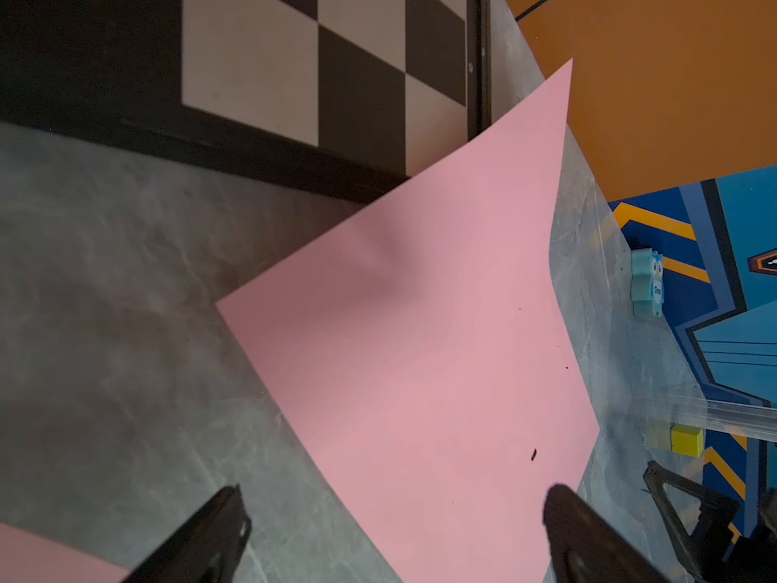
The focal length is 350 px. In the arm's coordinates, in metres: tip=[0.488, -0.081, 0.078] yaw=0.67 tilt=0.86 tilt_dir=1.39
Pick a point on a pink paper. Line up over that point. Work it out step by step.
Pink paper: at (402, 332)
Going straight down, the gripper lands at: (299, 448)
Offset right in the image ≈ 0.053 m
Offset up in the image ≈ 0.042 m
Image right, in the arm's axes = (cos(yaw), sin(yaw)) = (cos(0.67), sin(0.67)) = (0.784, 0.621)
Image up, in the arm's axes = (-sin(yaw), cos(yaw)) = (-0.621, 0.784)
Move = offset right × image right + offset up × image up = 0.053 × (0.784, 0.621) + 0.042 × (-0.621, 0.784) = (0.015, 0.066) m
Target = tip + move = (0.488, -0.081) + (0.015, 0.066) = (0.503, -0.015) m
Distance to move = √(0.015² + 0.066²) = 0.068 m
Lined up to begin with (within 0.02 m)? 0.068 ≥ 0.02, so no
